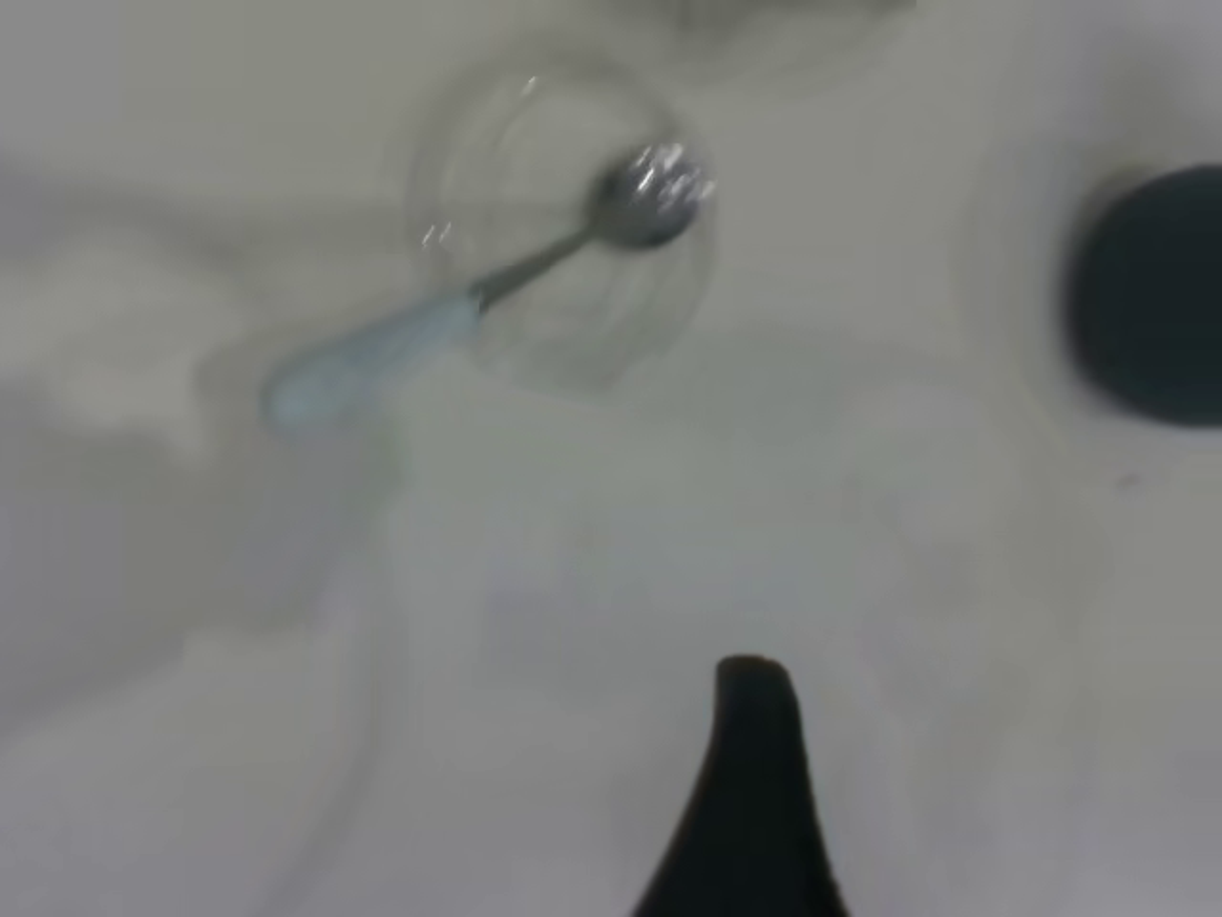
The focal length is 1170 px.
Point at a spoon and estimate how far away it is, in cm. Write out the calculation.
Position in the image: (646, 199)
Edges: (271, 426), (703, 166)
Apparent span = √((703 − 271)² + (426 − 166)²) = 504 px
True span ≈ 14.9 cm
Distance from the camera = focal length × true span ÷ apparent span = 1170 × 14.9 ÷ 504 = 34.6 cm
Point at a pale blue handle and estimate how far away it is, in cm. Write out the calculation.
Position in the image: (325, 383)
Edges: (263, 411), (478, 316)
Apparent span = √((478 − 263)² + (411 − 316)²) = 235 px
True span ≈ 6.3 cm
Distance from the camera = focal length × true span ÷ apparent span = 1170 × 6.3 ÷ 235 = 31.4 cm
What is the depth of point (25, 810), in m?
0.279
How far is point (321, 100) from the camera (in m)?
0.298
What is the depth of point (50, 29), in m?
0.267
